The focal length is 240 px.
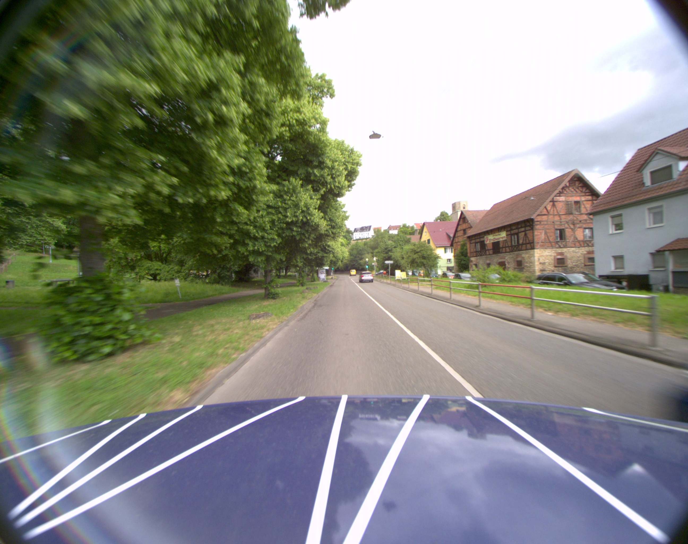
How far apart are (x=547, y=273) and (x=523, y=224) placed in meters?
5.75

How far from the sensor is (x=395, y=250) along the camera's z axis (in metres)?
37.5

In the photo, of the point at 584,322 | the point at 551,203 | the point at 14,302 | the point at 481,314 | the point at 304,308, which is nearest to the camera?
the point at 584,322

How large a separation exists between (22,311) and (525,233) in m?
39.5

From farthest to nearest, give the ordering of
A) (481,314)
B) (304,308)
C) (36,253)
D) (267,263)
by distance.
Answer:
(36,253)
(267,263)
(304,308)
(481,314)

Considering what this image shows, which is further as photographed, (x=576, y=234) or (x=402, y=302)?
(x=576, y=234)

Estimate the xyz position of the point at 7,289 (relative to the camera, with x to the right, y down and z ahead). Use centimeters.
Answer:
(-2887, 127, 2065)

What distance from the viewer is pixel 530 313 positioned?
26.9ft

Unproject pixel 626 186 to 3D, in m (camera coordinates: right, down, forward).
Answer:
(20.22, -6.31, 17.41)

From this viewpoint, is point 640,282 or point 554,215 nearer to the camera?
point 640,282

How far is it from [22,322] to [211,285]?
1468 centimetres

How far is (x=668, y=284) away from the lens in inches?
542

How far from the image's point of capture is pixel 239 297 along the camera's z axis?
18824 mm

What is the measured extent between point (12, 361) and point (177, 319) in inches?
161

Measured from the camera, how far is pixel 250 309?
11300 mm

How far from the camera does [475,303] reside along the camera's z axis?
437 inches

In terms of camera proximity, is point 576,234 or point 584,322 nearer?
point 584,322

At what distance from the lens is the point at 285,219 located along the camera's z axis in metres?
11.1

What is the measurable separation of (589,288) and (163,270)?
33.7 metres

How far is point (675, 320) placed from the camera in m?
5.75

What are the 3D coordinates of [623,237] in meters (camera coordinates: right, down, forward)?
(19.34, -2.56, 16.82)

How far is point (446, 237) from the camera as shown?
60.8 m

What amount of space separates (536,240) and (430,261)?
39.3ft
